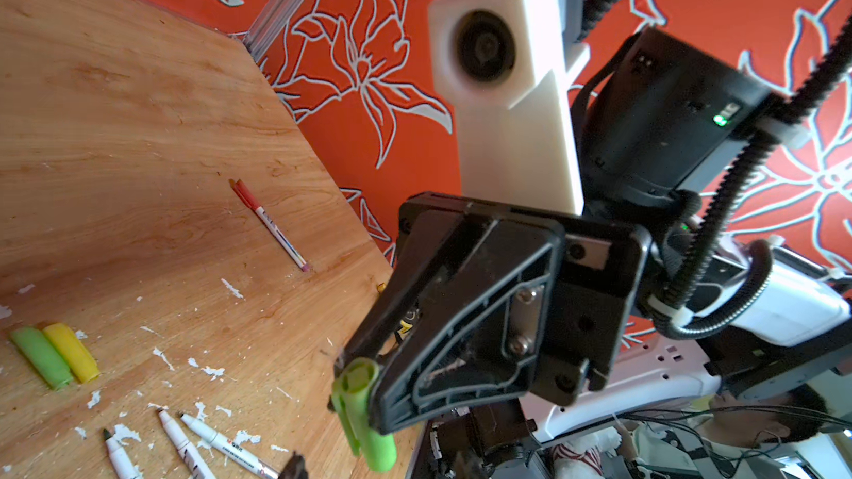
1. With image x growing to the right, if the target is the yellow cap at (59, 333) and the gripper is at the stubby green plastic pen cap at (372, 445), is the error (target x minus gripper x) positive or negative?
Negative
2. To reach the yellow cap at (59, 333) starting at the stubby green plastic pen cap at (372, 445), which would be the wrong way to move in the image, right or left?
Right
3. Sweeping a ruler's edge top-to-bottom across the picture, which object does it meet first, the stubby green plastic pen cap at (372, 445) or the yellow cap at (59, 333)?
The yellow cap
